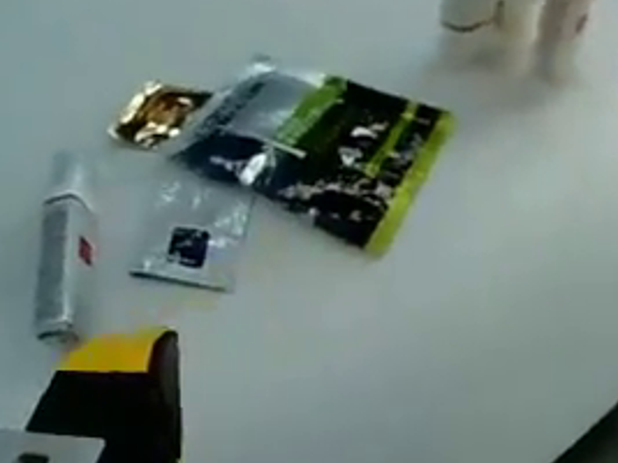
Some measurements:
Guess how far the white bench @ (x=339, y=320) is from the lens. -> About 236 mm from the camera.
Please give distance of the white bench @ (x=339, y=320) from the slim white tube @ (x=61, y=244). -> It's about 151 mm.
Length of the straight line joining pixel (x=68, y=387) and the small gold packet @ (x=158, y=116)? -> It's about 267 mm.
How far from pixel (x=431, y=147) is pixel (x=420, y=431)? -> 170 mm or so.
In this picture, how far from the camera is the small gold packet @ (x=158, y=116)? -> 329 mm, roughly.
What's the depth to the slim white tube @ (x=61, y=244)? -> It's roughly 241 mm from the lens.
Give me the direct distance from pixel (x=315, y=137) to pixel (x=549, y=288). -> 164 mm
